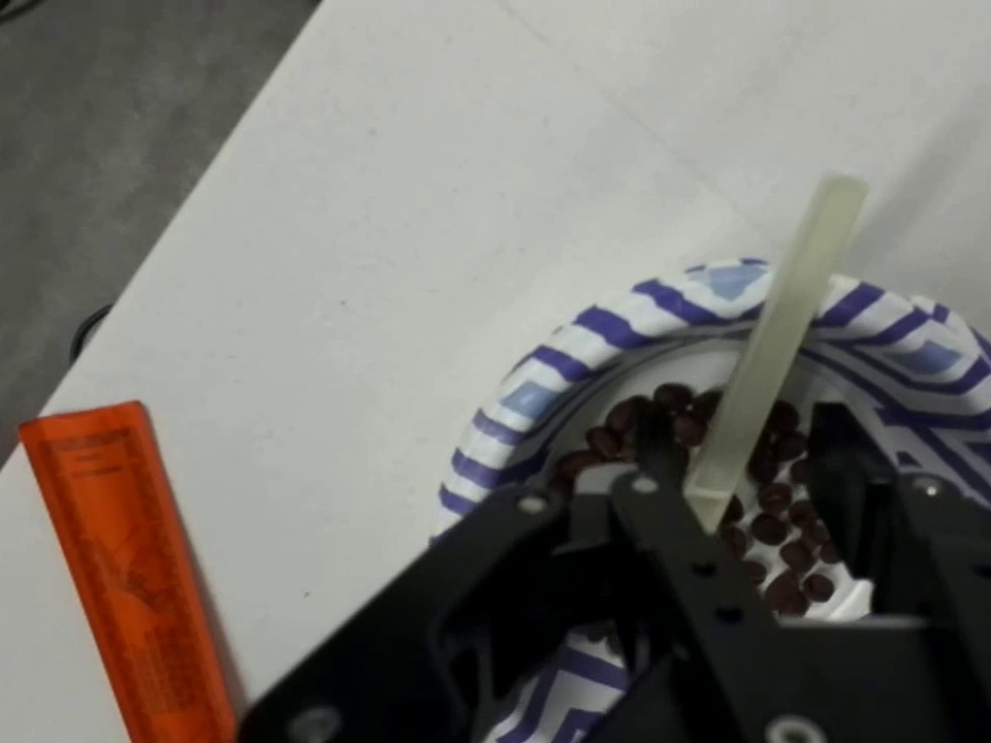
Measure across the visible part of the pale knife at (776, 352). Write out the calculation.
Physical size ≈ 1.1 cm
Endpoints: (749, 340), (794, 360)
Size in pixels = √((794 − 749)² + (360 − 340)²) = 49 px
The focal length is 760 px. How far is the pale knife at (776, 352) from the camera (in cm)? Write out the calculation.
Depth = focal length × physical size / size in pixels = 760 × 1.1 / 49 = 17.1 cm
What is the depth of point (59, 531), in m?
0.195
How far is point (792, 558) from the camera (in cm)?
21.5
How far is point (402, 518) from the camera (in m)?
0.209
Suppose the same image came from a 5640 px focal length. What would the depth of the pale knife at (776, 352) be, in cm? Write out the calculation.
Depth = focal length × physical size / size in pixels = 5640 × 1.1 / 49 = 126.6 cm
